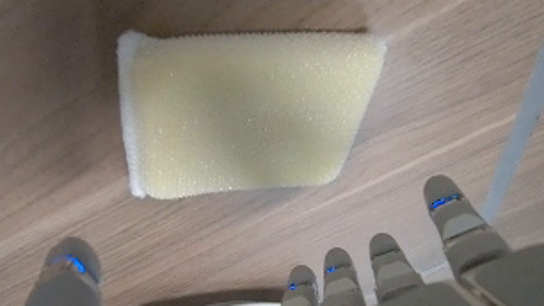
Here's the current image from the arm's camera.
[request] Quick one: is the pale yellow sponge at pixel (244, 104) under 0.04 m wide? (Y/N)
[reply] N
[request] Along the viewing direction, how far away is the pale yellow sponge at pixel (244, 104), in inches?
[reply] 6.3
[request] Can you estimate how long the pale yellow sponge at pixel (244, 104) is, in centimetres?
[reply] 10.4
